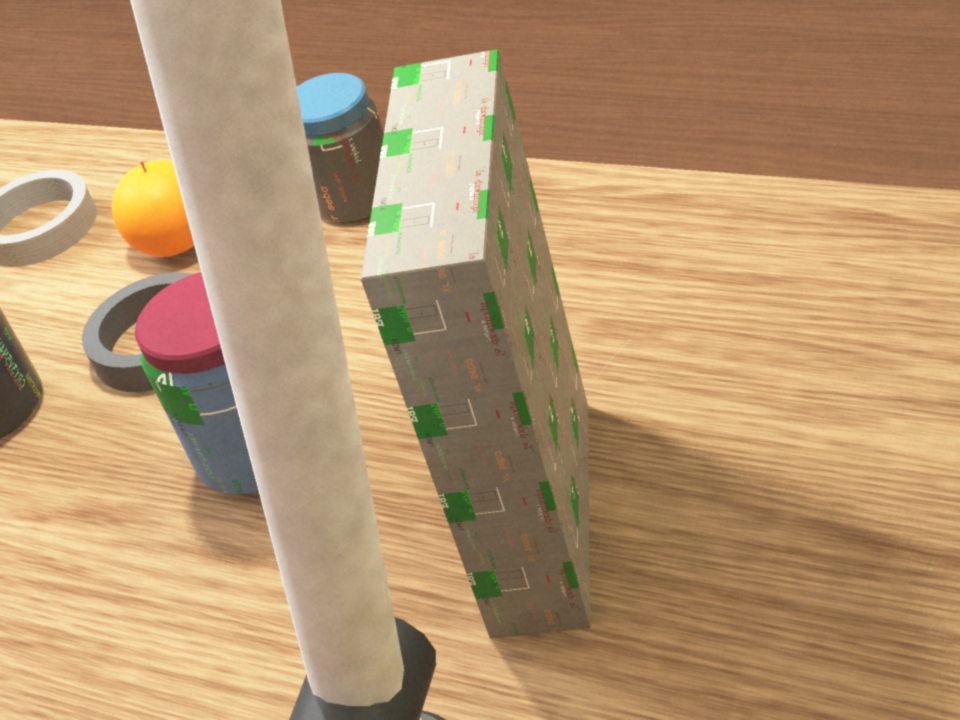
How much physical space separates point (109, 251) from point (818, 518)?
0.623 metres

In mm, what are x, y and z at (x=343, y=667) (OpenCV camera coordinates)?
(-59, 132, 658)

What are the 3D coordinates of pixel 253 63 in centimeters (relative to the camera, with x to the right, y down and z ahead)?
(-6.7, -8.8, 45.3)

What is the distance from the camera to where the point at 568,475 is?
2.713 ft

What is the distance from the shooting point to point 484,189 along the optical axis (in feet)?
2.296

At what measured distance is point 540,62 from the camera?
2.443 metres

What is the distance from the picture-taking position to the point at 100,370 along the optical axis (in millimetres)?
1071

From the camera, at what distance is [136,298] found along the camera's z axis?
1121 mm

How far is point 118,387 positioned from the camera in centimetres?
107.4

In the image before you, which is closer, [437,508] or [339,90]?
[437,508]

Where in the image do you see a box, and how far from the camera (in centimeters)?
(482,342), 69.3 centimeters

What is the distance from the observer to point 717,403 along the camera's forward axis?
934mm

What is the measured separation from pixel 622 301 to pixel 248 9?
0.608 meters

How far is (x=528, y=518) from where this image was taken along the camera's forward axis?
30.39 inches

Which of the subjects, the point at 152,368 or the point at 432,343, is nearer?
the point at 432,343

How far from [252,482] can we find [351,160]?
0.281 metres

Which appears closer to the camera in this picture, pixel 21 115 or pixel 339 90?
pixel 339 90

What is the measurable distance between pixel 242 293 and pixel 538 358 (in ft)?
0.949
